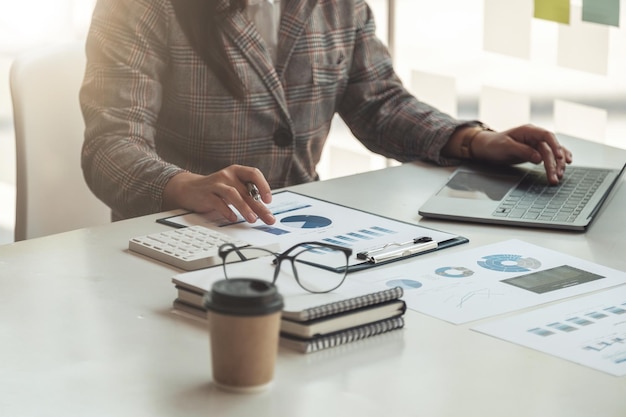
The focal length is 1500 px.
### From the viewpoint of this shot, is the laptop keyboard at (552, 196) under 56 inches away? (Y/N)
N

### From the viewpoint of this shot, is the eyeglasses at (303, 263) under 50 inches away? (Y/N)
N

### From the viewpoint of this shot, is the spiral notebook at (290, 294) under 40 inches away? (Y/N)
N

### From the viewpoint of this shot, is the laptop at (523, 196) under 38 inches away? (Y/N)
N

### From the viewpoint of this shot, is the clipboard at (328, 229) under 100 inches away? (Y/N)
Y

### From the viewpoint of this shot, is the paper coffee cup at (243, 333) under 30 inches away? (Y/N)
N

